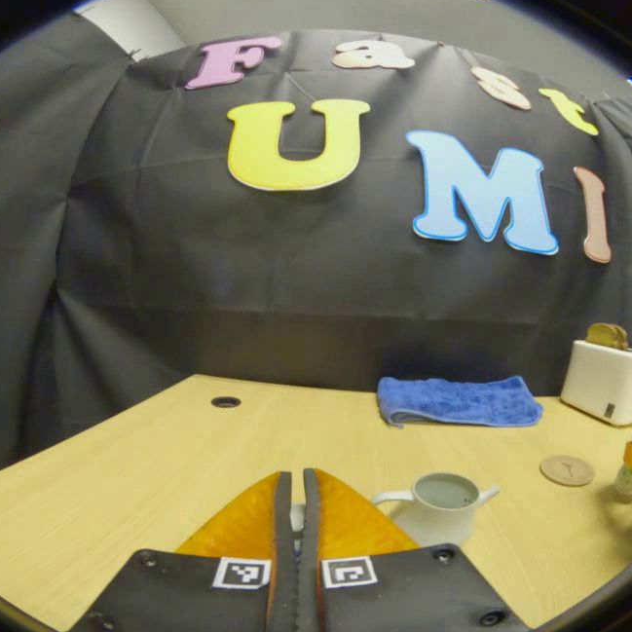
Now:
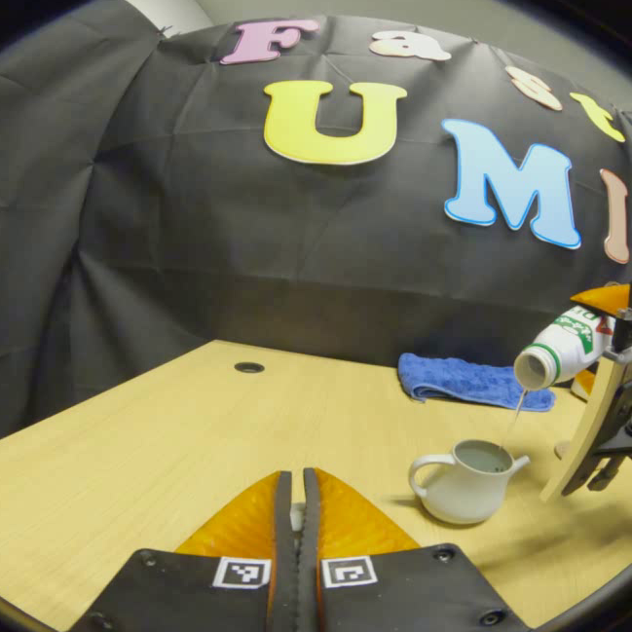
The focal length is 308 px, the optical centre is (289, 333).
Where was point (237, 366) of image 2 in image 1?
[214, 401]
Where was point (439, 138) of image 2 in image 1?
[405, 152]
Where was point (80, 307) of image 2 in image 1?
[63, 345]
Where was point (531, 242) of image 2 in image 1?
[506, 253]
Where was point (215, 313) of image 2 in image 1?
[192, 348]
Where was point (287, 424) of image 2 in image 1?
[260, 460]
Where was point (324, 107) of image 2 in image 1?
[287, 130]
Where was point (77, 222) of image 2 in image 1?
[54, 260]
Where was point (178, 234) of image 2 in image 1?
[151, 270]
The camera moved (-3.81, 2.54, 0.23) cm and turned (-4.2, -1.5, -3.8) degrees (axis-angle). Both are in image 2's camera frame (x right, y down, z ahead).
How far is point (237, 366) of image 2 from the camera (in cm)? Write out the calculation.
In image 1: (214, 401)
Lens distortion: too large to triangulate
Estimated depth ≈ 60.9 cm
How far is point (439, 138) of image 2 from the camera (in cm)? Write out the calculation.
In image 1: (405, 152)
Lens distortion: too large to triangulate
Estimated depth ≈ 55.0 cm
